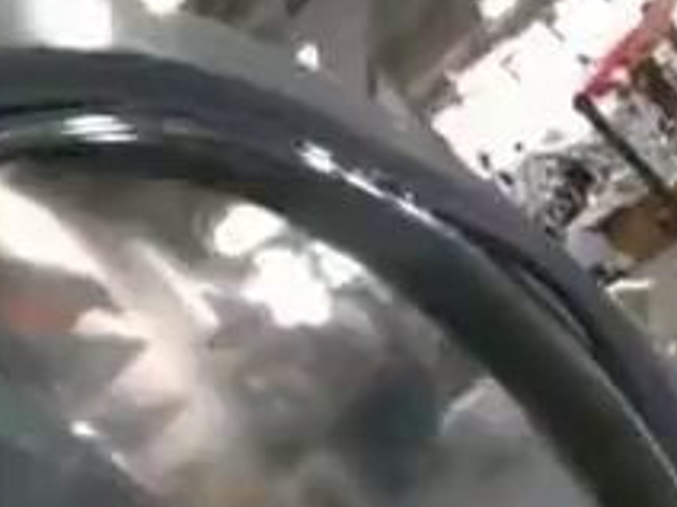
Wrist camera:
- If I'm looking through this camera, how far away is pixel column 467, row 90, in metres? No need to be exact. Digits only.
= 7.1
- Need depth of pixel column 531, row 90 from the camera. (Unit: metres) No need to be exact. Digits only.
= 7.0
- Camera-to-pixel column 544, row 49 range, in metres? No need to be exact. Digits only.
= 7.0
- Give the depth of pixel column 592, row 7 relative to the camera. (Unit: metres) No need to be exact. Digits only.
= 7.0
- What depth does the camera see pixel column 416, row 62 at, in metres? No need to be exact. Digits only.
= 7.3
